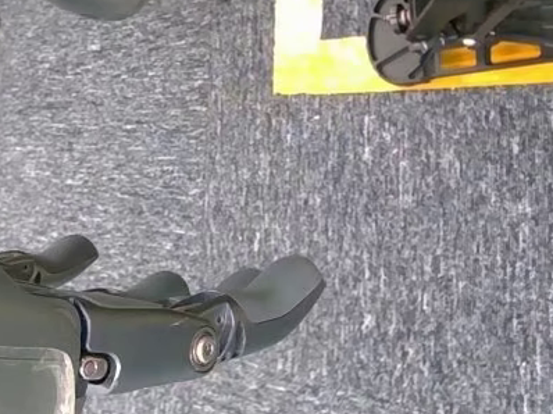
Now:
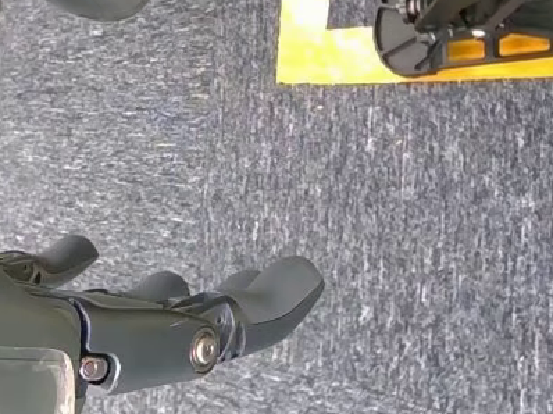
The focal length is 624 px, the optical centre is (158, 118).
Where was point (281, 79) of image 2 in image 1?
[277, 90]
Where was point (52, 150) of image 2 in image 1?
[53, 165]
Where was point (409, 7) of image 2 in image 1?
[399, 18]
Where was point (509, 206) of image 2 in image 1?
[506, 212]
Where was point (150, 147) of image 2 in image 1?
[151, 160]
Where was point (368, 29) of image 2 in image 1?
[362, 39]
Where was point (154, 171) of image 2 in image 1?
[155, 184]
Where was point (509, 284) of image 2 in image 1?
[508, 289]
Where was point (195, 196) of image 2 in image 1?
[196, 208]
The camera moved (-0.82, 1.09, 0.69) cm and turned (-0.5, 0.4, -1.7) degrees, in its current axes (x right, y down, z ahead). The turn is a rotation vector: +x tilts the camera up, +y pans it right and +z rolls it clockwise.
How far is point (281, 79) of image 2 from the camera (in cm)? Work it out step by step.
Match in image 1: (277, 90)
Lens distortion: small
Corrected for the turn = (277, 90) rotated by (0.5, -0.4, 1.7) degrees = (273, 88)
Shift in y = 88 - 79 = 9 px, too small to triangulate
Depth by eye ~ 76.6 cm
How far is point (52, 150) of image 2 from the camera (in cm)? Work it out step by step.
Match in image 1: (53, 165)
Lens distortion: small
Corrected for the turn = (53, 165) rotated by (0.5, -0.4, 1.7) degrees = (47, 156)
Shift in y = 156 - 150 = 6 px, too small to triangulate
Depth by eye ~ 103.4 cm
